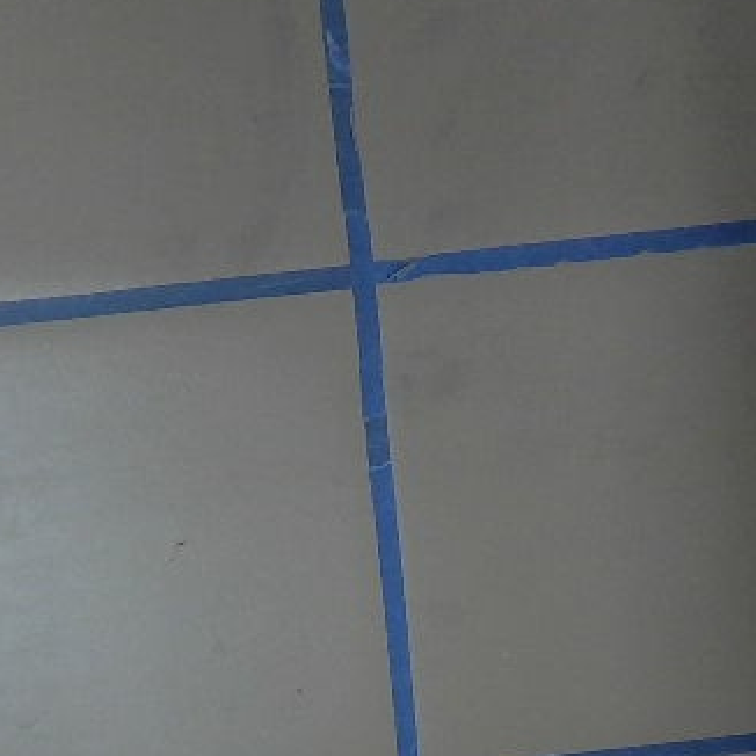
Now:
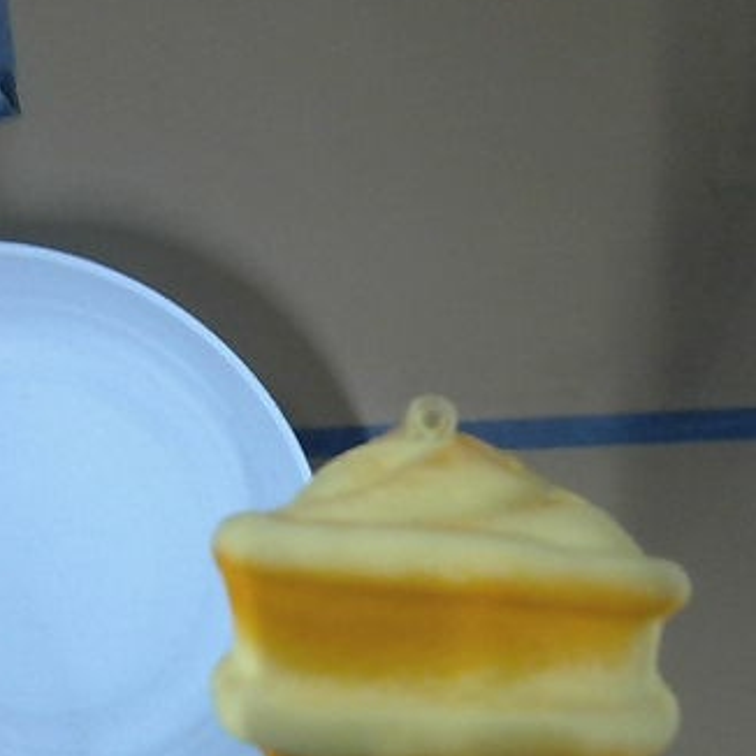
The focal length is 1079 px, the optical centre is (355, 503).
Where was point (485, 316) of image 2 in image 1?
[106, 214]
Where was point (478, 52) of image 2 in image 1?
[77, 24]
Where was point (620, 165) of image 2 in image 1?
[187, 100]
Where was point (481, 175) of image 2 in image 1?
[90, 111]
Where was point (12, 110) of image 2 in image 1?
out of view
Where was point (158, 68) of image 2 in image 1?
out of view
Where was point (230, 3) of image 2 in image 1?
out of view
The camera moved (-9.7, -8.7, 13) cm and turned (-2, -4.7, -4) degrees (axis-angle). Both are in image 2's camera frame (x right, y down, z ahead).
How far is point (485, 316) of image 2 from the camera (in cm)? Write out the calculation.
In image 1: (106, 214)
Lens distortion: small
With the camera's turn undone = (106, 214) rotated by (2, 4.7, 4) degrees = (217, 164)
Disparity in x = 217 − 485 = -268 px
Pixels from centre = 217 − 355 = -138 px
Depth = (focal length × move right − pixels from centre × move ahead) / disparity = (1079 × (-9.7) − (-138) × 13) / (-268) = (-10466.3 − (-1794)) / (-268) = -8672.3 / (-268) = 32.4 cm
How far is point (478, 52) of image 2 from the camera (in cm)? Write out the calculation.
In image 1: (77, 24)
Lens distortion: small
With the camera's turn undone = (77, 24) rotated by (2, 4.7, 4) degrees = (201, -29)
Disparity in x = 201 − 478 = -277 px
Pixels from centre = 201 − 355 = -154 px
Depth = (focal length × move right − pixels from centre × move ahead) / disparity = (1079 × (-9.7) − (-154) × 13) / (-277) = (-10466.3 − (-2002)) / (-277) = -8464.3 / (-277) = 30.6 cm
